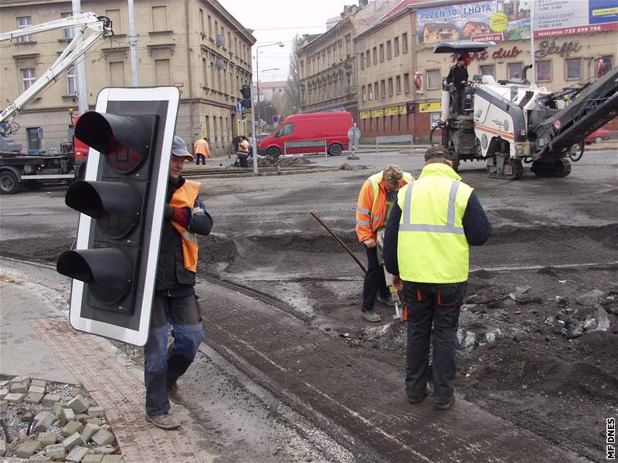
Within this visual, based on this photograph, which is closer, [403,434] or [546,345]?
[403,434]

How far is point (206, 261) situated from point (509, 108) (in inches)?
354

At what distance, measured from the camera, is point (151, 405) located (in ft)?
13.1

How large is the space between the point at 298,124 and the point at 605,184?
76.0ft

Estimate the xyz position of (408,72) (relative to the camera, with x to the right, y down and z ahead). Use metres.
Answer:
(8.92, -14.33, 55.00)

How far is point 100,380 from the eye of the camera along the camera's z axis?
4.77 metres

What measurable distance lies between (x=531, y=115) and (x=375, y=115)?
49576mm

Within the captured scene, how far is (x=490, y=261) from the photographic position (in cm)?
869

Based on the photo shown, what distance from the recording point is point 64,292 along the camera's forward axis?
7.60 metres

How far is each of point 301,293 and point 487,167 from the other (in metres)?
10.3

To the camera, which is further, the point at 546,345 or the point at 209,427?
the point at 546,345

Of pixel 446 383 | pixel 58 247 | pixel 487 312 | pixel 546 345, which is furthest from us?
pixel 58 247

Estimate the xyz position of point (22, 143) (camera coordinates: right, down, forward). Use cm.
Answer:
(-1960, -604, 4181)

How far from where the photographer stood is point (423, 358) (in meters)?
4.39

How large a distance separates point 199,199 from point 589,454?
290 cm

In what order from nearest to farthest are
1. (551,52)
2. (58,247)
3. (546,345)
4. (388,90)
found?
(546,345)
(58,247)
(551,52)
(388,90)

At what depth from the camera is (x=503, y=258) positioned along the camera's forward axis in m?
8.83

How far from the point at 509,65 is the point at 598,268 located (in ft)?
157

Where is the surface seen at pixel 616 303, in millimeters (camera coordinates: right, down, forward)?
(2941, 690, 5848)

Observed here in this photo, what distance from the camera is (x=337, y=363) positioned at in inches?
201

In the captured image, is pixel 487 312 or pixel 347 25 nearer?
pixel 487 312

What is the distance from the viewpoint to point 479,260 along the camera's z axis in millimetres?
8750

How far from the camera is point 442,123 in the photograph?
58.1ft
